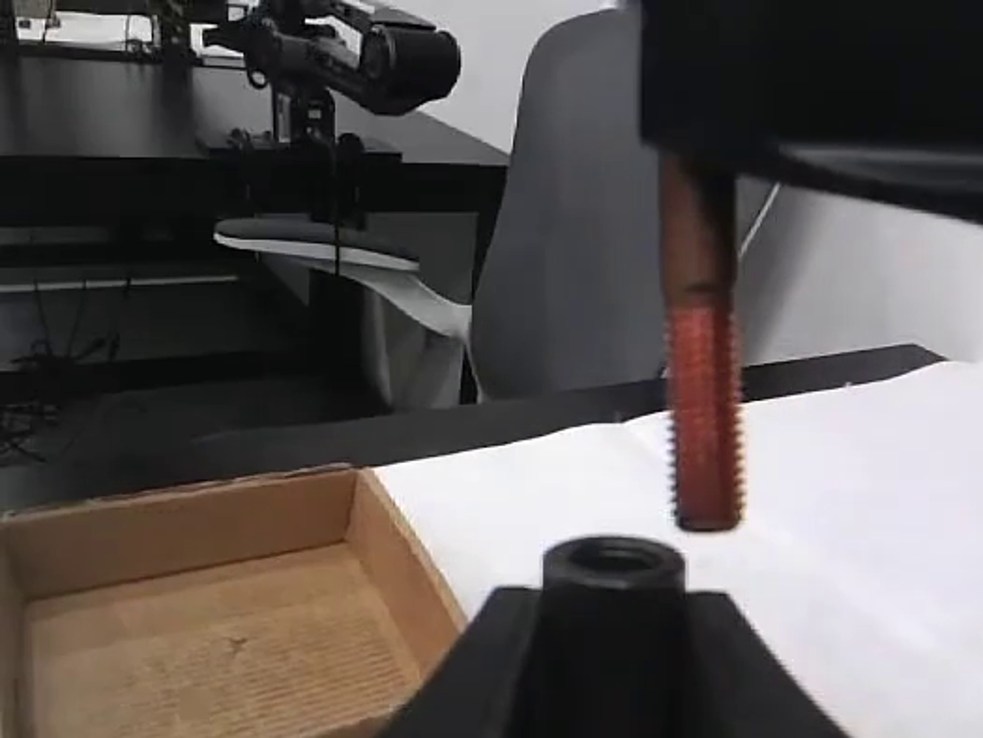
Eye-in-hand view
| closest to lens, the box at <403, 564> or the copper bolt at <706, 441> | The copper bolt |
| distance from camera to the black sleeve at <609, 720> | 10cm |
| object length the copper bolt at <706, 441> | 4cm |
